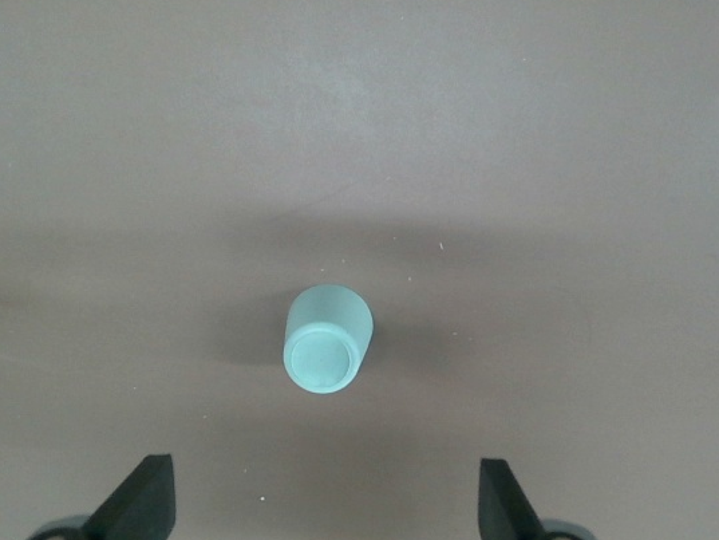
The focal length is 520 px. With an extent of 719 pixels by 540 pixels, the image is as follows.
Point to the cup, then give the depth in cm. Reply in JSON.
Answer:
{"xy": [324, 341], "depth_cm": 37.9}

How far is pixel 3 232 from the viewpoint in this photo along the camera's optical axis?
0.452 meters

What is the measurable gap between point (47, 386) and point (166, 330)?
13.1cm

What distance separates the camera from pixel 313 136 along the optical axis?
42.8 cm

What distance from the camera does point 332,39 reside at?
412 mm

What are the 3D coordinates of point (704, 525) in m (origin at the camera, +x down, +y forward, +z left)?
(0.252, 0.496, -0.341)

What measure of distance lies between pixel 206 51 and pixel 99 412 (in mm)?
340

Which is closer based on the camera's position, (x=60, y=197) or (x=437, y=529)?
(x=60, y=197)

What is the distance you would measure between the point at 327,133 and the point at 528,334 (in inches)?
9.72

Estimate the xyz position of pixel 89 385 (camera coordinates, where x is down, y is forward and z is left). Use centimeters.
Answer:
(10.8, 48.1, 25.2)

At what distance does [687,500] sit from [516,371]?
8.74 inches

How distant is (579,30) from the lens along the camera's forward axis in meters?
0.405

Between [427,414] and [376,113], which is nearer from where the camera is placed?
[376,113]

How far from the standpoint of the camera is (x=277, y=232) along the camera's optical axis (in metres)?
0.446

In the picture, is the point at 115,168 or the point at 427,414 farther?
the point at 427,414

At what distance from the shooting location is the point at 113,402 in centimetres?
48.4

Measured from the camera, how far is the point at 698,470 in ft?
1.587

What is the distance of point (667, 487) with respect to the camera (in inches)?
19.23
